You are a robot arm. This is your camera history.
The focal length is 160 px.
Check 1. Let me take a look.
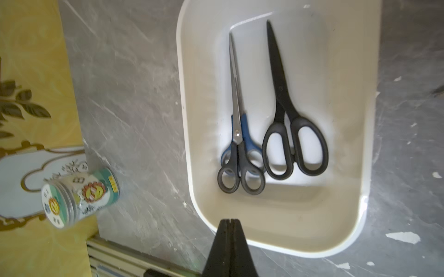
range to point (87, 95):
328 mm.
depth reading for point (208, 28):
190 mm.
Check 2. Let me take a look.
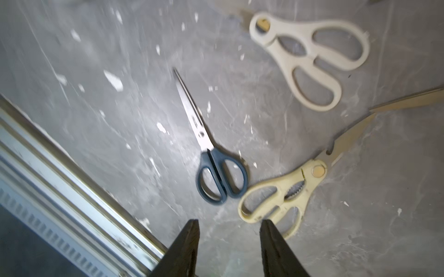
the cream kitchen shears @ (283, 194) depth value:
201 mm.
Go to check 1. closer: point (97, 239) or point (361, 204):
Point (361, 204).
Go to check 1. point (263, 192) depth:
215 mm.
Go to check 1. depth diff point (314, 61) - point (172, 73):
-72 mm.
